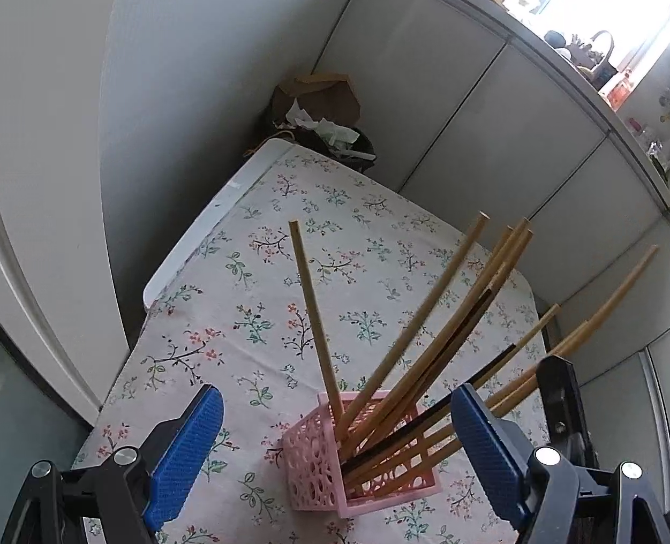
Find the flowered tablecloth. Give the pixel, then the depth in mm.
x=286, y=296, 341 mm
At what distance from the camera does the pink perforated holder @ x=313, y=468 appear, in mm? Leave out the unit.
185
Of the spot at pixel x=151, y=455 and the spot at pixel x=452, y=37, which has the smaller depth?
spot at pixel x=151, y=455
depth from camera for the spot at pixel x=407, y=254
Use mm. Leave out the unit.
473
